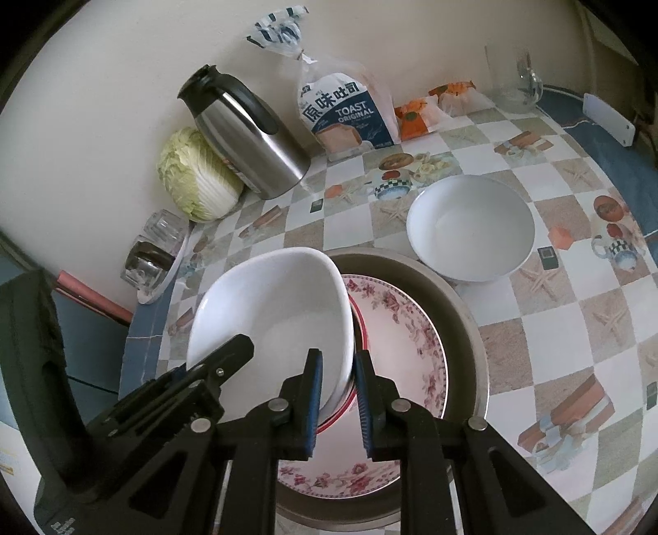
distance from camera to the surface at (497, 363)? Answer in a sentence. The surface at (497, 363) sits 17.3 cm from the camera.
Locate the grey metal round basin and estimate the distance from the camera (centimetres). (461, 325), 15.3 cm
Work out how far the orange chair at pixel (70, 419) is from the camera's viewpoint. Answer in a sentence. No orange chair in view, so I can't say.
